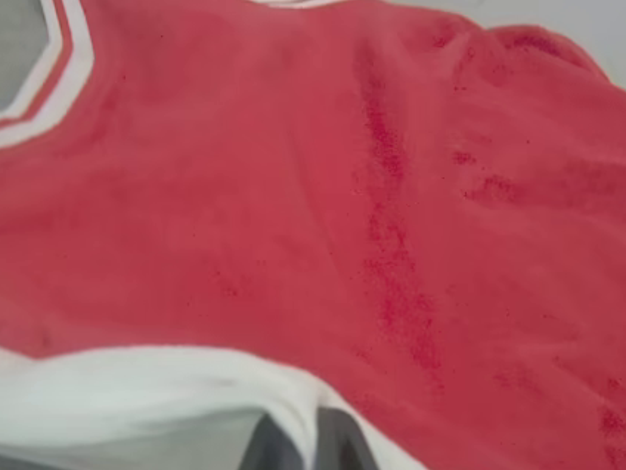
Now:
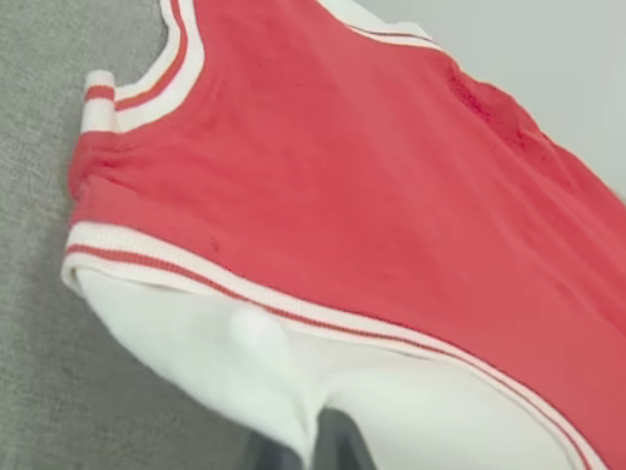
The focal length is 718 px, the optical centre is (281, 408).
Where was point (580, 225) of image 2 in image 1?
out of view
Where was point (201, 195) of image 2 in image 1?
[354, 296]
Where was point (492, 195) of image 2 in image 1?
out of view
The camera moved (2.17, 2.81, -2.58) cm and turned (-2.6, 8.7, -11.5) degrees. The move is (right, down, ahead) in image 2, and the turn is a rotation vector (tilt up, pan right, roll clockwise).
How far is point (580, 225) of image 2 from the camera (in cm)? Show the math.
Match in image 1: out of view, so can't triangulate
Depth by eye ≈ 33.6 cm
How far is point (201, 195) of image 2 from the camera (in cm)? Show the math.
Match in image 1: (354, 296)
Lens distortion: small
Without the rotation = (354, 296) rotated by (2.6, -8.7, 11.5) degrees = (270, 269)
Shift in y = 269 - 195 = 74 px
Pixels from centre = 269 - 408 = -139 px
Depth = (focal length · move down - pixels from centre · move ahead) / shift = (718 · 2.81 - (-139) · (-2.58)) / 74 = (2017.58 - 358.62) / 74 = 1658.96 / 74 = 22.4 cm
